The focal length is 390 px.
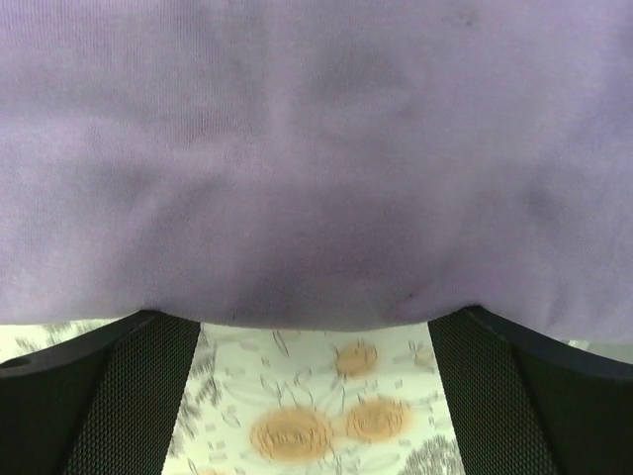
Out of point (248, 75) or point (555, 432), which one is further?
point (248, 75)

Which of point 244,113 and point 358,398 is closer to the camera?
point 244,113

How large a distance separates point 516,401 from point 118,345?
8.8cm

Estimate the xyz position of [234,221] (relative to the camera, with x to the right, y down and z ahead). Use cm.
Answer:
(-2.6, -0.6, 12.2)

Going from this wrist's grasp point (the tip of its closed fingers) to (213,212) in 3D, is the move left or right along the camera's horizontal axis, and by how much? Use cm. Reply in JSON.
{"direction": "left", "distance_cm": 3.1}

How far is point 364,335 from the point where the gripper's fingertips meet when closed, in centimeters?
3.2

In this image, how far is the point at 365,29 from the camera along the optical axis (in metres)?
0.109

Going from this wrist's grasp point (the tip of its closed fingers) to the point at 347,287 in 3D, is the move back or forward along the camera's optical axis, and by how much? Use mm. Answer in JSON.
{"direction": "back", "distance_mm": 20}

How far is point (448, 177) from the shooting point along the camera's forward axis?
12.4cm

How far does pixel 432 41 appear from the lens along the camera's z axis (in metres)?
0.111

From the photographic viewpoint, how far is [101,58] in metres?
0.108

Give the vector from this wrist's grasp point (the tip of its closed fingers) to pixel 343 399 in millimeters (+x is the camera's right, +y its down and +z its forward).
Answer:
(14, 53, 27)

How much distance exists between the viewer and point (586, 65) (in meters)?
0.117

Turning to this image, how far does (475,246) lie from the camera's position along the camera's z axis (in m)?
0.128

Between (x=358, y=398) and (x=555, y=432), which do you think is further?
(x=358, y=398)

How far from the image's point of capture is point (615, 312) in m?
0.142

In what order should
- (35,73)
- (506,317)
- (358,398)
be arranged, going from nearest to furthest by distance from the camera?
(35,73), (506,317), (358,398)

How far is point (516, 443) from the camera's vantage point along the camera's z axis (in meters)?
0.081

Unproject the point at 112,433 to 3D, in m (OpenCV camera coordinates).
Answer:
(-0.045, 0.042, 0.084)

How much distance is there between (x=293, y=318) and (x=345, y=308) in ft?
0.059

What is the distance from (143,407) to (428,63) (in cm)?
12.3

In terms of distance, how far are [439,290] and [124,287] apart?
102mm

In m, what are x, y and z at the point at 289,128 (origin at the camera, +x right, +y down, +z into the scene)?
(-0.008, -0.034, 0.116)

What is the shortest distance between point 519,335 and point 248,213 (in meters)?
0.082

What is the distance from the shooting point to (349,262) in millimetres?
127

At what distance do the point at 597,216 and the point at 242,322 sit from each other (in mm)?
127

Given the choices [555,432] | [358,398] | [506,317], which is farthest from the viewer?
[358,398]
